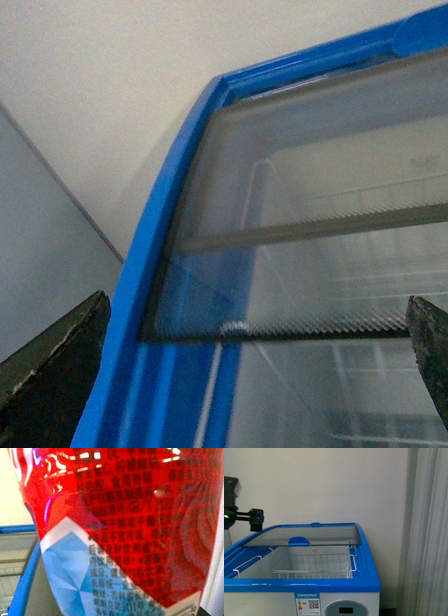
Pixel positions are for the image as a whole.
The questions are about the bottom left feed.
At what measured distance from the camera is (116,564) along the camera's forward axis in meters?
0.06

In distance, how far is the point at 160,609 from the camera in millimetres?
60

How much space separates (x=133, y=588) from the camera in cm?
5.8

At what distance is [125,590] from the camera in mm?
57

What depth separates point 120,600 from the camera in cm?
5.8

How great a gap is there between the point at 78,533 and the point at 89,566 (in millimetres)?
11

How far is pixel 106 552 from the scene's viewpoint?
0.186 feet

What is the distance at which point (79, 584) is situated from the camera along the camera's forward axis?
0.195ft

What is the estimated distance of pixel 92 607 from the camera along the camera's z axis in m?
0.06

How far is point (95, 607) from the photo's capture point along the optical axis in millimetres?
59

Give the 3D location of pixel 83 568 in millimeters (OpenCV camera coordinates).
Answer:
(-9, 12, 58)

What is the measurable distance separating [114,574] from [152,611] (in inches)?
0.71

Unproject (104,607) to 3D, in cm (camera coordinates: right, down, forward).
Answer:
(-0.2, 2.4, 5.8)

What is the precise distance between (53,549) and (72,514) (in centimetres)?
1.3

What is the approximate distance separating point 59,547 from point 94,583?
15 millimetres

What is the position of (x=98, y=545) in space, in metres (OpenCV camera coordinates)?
(-0.004, 0.004, 0.057)
